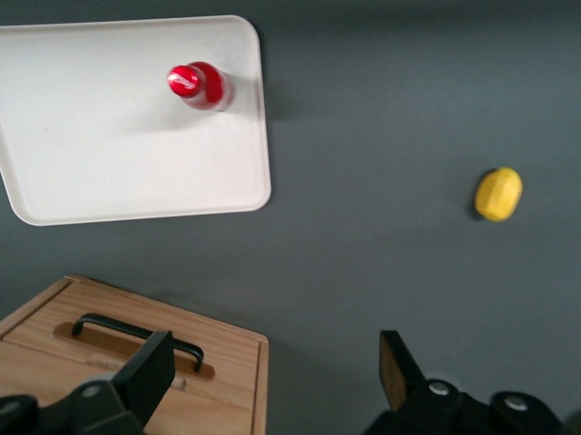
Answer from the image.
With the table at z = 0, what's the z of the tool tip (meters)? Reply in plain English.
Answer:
The fingertips are 0.392 meters off the table.
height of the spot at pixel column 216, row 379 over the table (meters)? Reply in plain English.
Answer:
The spot at pixel column 216, row 379 is 0.136 meters above the table.
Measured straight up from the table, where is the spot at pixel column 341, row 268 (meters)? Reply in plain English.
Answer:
Measured up from the table, the spot at pixel column 341, row 268 is at 0.000 meters.
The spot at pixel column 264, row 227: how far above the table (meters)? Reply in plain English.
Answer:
Relative to the table, the height of the spot at pixel column 264, row 227 is 0.000 meters.
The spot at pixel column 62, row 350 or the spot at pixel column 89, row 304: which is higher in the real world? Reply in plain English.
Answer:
The one that's higher is the spot at pixel column 62, row 350.
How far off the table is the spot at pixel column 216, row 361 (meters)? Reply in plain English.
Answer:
The spot at pixel column 216, row 361 is 0.103 meters above the table.
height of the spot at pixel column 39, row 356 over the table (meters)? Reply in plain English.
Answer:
Measured up from the table, the spot at pixel column 39, row 356 is at 0.177 meters.
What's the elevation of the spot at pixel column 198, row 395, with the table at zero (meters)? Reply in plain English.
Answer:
Measured up from the table, the spot at pixel column 198, row 395 is at 0.169 meters.
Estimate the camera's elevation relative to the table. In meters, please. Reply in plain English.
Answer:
The camera is 0.526 meters above the table.
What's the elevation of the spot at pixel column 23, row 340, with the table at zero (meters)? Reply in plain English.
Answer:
Relative to the table, the height of the spot at pixel column 23, row 340 is 0.162 meters.
